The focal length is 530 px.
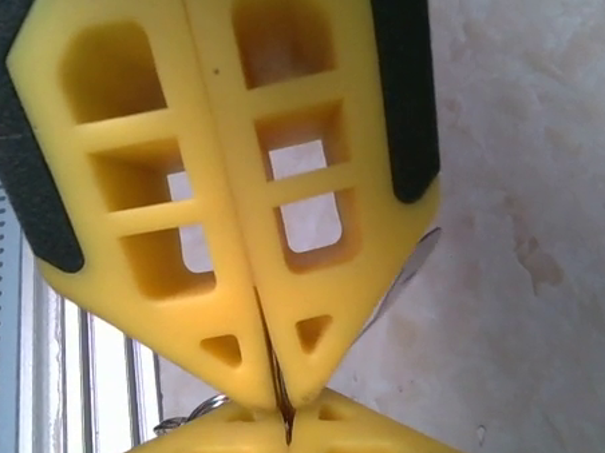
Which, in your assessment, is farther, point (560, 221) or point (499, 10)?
point (499, 10)

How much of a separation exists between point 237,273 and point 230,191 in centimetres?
1.1

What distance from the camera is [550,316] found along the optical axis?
36.9 centimetres

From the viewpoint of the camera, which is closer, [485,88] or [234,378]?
[234,378]

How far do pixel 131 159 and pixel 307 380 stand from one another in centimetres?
3.7

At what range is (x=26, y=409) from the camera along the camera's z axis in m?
0.33

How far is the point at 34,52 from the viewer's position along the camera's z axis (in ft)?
0.17

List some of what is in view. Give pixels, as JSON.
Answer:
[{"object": "grey metal blade", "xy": [416, 257]}, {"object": "keyring", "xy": [283, 396]}]

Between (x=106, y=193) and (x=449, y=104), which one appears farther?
(x=449, y=104)

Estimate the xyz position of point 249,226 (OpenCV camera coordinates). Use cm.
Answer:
(-0.6, 0.0, 6.3)

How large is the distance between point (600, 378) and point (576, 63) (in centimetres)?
27.6

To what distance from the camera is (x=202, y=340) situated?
0.07 meters

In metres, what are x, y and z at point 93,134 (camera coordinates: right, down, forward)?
(-0.023, -0.010, 0.057)

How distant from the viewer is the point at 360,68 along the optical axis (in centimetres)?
5.8

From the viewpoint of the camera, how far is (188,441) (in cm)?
7.2

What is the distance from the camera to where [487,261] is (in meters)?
0.39

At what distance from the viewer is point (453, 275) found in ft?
1.25
